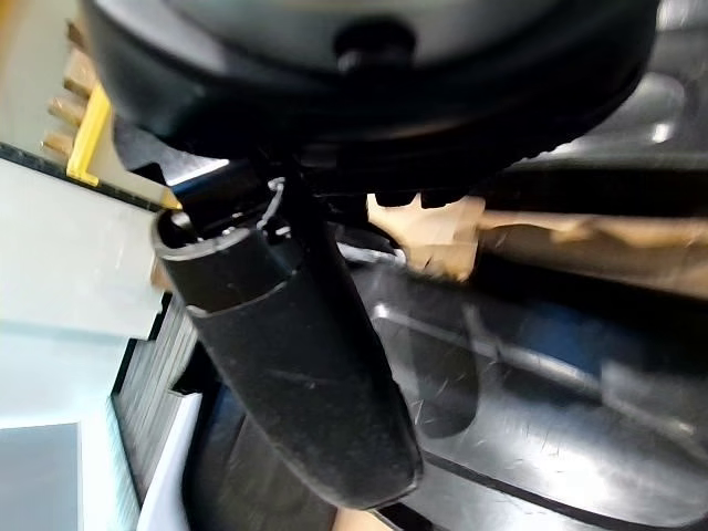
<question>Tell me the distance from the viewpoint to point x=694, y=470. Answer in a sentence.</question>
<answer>It's 5.4 inches away.</answer>
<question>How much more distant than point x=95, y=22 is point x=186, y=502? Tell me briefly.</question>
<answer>by 9.3 inches</answer>
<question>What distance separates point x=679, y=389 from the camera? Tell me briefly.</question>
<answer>Roughly 5.8 inches.</answer>
